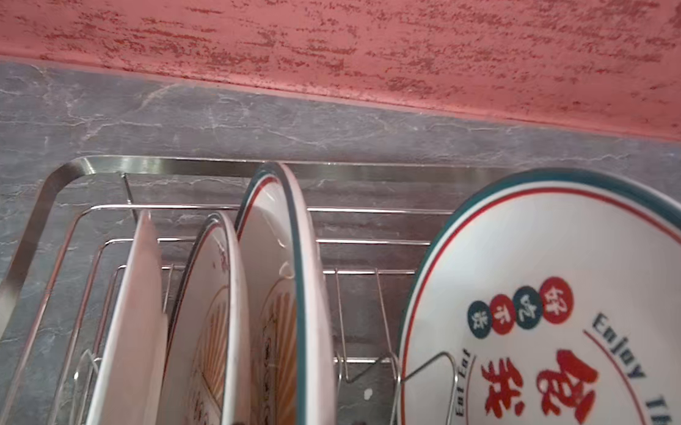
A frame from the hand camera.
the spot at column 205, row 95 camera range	0.430 metres
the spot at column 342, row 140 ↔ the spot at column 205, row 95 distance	0.156 metres
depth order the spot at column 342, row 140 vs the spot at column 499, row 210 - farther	The spot at column 342, row 140
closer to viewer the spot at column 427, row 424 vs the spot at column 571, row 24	The spot at column 427, row 424
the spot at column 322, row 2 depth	0.397 metres
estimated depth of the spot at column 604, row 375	0.162 metres
